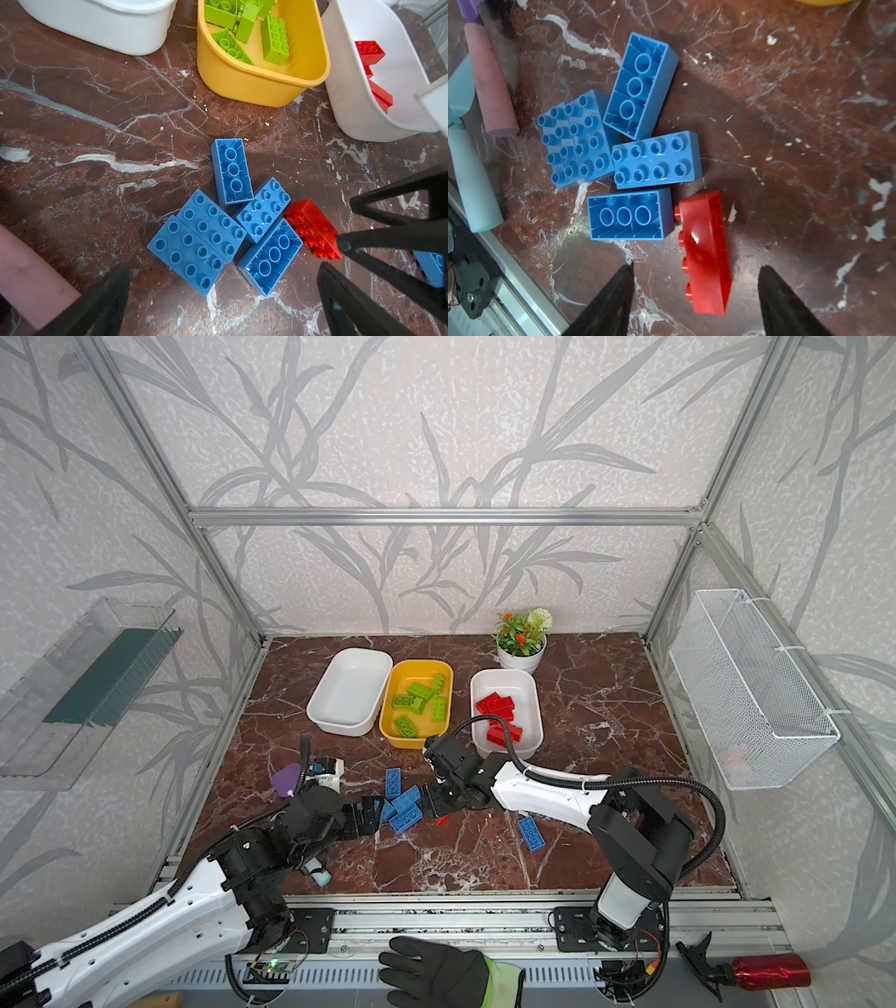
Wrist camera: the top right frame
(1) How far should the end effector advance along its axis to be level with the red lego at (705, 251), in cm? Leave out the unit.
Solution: 2.1
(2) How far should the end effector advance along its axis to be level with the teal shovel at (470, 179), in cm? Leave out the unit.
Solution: 11.9
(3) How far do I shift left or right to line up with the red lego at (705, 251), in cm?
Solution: right by 0.9
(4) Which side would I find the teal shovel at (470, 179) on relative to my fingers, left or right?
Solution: left
